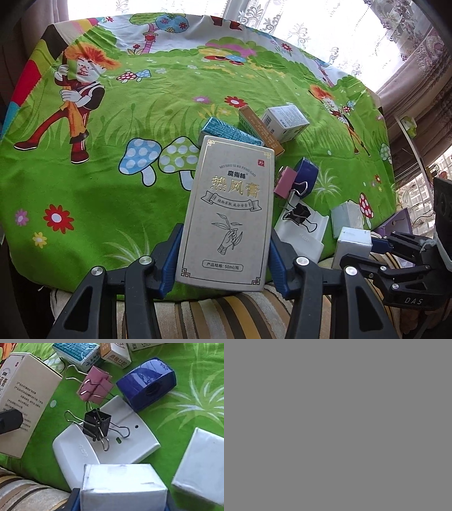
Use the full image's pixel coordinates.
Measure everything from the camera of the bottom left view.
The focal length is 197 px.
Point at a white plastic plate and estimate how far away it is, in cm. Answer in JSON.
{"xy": [134, 434], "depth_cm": 17.6}
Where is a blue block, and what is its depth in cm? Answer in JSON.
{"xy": [146, 383], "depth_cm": 16.3}
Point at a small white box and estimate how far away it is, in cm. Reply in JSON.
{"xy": [123, 497], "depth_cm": 9.6}
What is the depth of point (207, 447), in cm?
12.3
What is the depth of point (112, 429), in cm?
17.8
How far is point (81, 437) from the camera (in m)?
0.166
